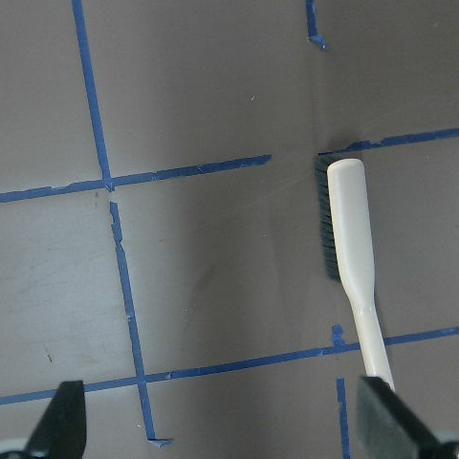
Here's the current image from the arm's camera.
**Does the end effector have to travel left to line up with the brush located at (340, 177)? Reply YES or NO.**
NO

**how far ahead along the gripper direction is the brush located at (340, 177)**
31.0cm

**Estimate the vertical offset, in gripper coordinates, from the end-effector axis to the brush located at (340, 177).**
up by 7.9cm

